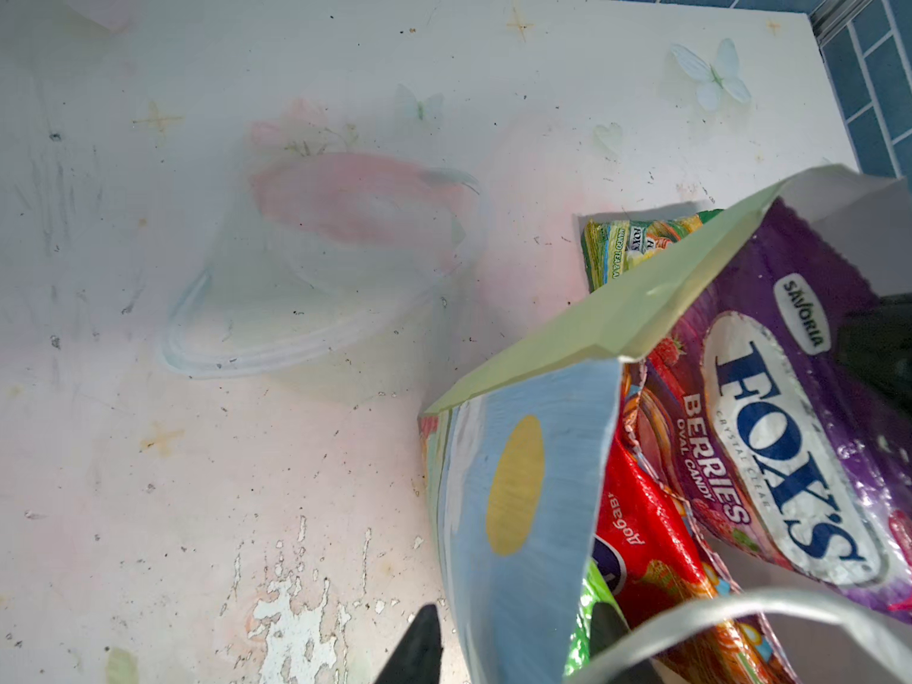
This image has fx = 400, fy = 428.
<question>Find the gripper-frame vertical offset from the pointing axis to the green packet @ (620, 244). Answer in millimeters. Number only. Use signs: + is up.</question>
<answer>31</answer>
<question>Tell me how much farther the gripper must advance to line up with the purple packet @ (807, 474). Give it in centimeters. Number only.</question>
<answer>1.9</answer>
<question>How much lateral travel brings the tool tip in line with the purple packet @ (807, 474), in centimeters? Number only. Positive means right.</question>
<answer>7.5</answer>
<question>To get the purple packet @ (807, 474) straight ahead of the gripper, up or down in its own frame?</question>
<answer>up</answer>
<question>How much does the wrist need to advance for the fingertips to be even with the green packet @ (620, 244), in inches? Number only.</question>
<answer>11.7</answer>
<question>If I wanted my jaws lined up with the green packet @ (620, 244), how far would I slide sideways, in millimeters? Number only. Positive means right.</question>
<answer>93</answer>
